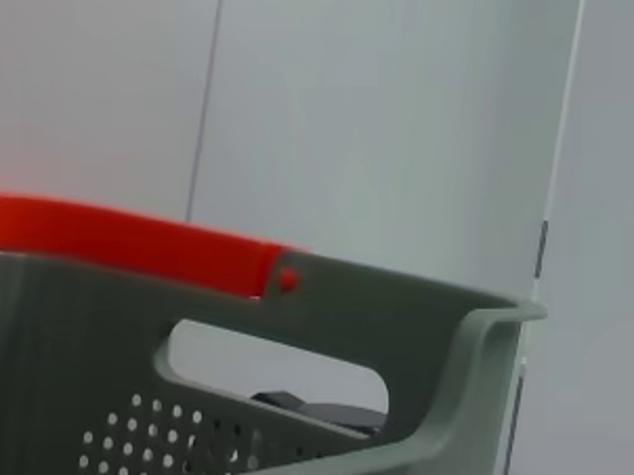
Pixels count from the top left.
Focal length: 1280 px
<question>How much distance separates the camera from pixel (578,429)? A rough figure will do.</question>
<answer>95 centimetres</answer>
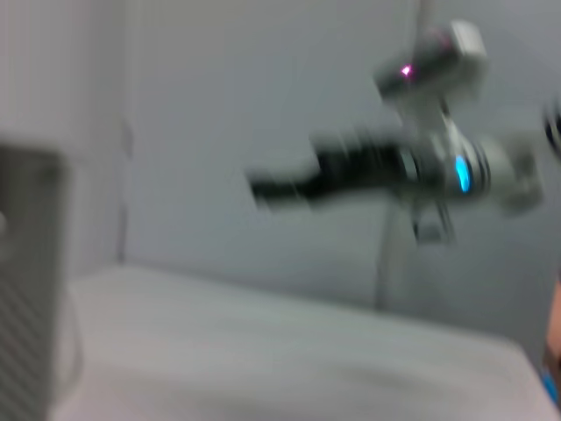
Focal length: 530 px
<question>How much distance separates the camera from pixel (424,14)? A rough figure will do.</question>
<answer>74 centimetres</answer>
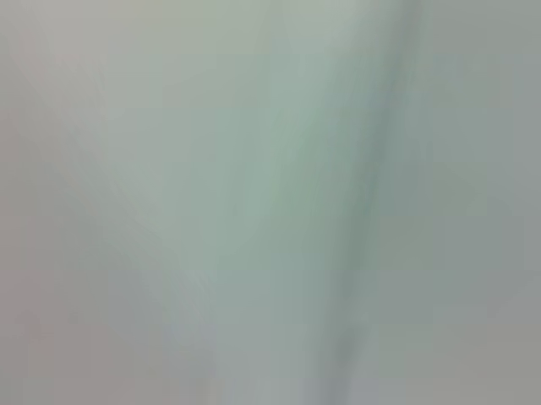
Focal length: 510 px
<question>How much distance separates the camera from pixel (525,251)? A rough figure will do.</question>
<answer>63 centimetres</answer>
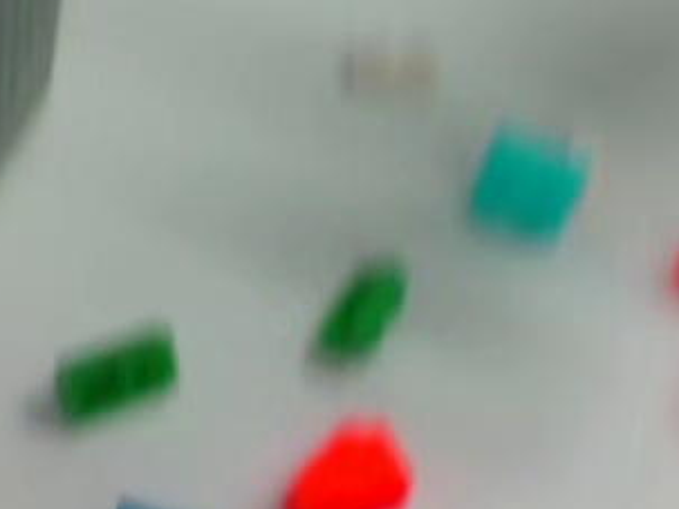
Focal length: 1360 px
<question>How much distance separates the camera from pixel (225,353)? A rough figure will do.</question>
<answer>39 centimetres</answer>
